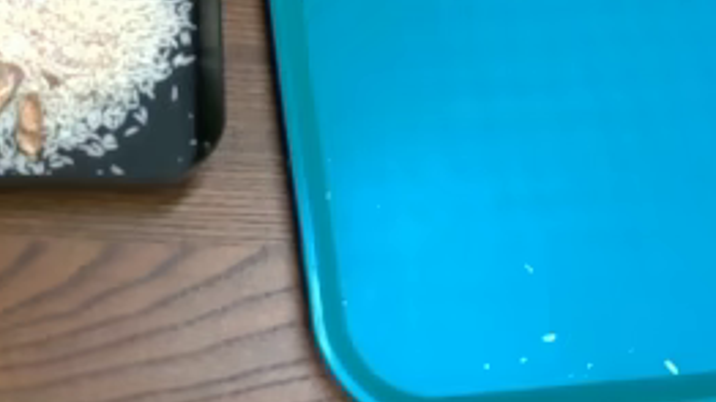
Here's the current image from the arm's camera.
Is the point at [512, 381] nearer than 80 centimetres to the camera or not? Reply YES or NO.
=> YES.
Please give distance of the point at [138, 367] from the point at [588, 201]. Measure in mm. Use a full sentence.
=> The actual distance between the point at [138, 367] and the point at [588, 201] is close to 203 millimetres.
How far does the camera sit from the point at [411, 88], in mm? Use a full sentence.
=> Along the camera's viewing axis, the point at [411, 88] is 399 millimetres out.
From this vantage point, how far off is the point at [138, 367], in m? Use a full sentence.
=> Looking through the camera, the point at [138, 367] is about 0.35 metres away.
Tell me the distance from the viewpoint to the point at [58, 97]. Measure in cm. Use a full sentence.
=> Measured from the camera, the point at [58, 97] is 36 centimetres away.
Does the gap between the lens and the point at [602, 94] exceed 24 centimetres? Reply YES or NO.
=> YES.
